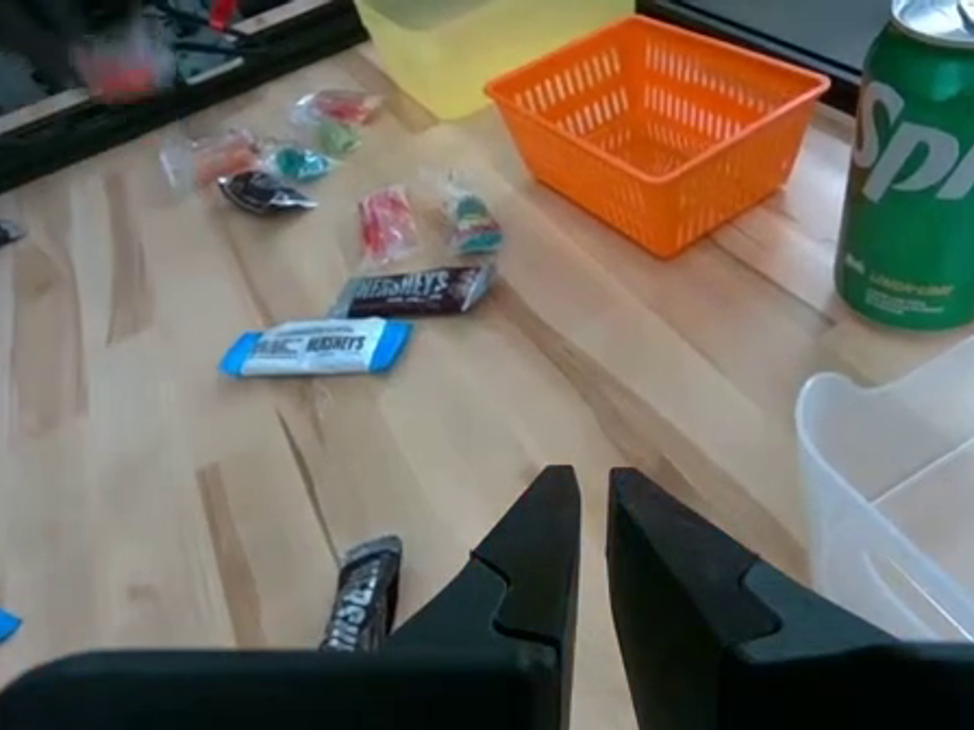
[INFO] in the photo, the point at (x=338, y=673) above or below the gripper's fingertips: Below.
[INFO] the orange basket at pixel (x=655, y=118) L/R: Right.
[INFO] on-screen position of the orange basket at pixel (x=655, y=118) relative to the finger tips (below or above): Above.
